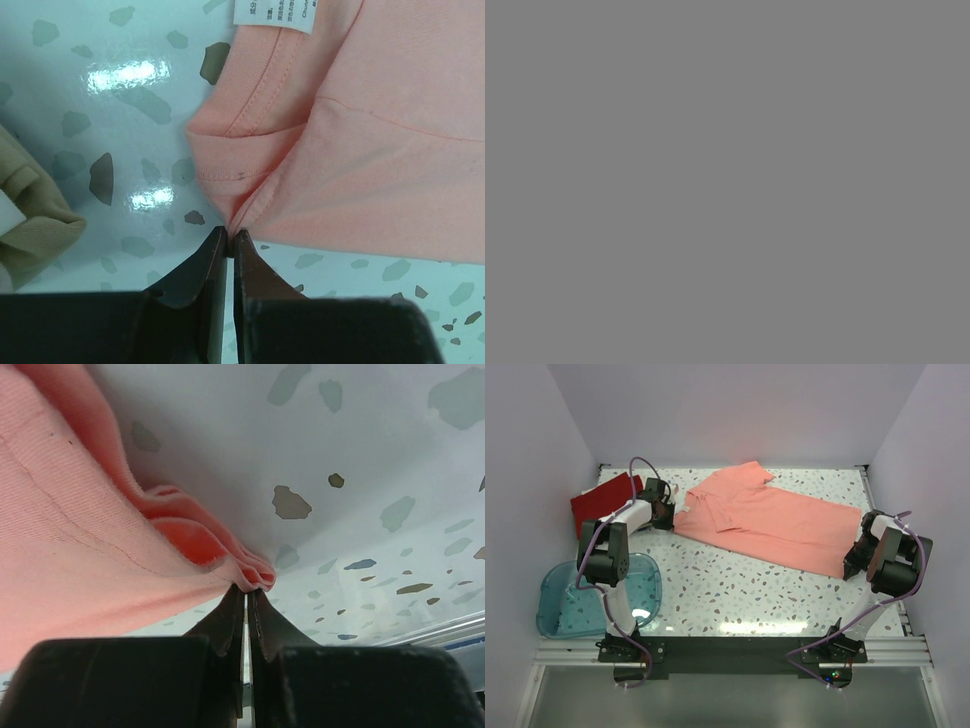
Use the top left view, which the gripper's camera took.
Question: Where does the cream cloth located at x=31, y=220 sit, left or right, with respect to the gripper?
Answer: Left.

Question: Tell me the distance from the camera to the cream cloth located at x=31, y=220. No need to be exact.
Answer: ~10 centimeters.

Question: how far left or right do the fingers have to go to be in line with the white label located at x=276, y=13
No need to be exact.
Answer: Right: 2 centimeters.

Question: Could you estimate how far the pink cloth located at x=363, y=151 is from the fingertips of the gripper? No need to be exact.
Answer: ~8 centimeters.

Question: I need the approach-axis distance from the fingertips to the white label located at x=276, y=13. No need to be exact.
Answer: ~6 centimeters.

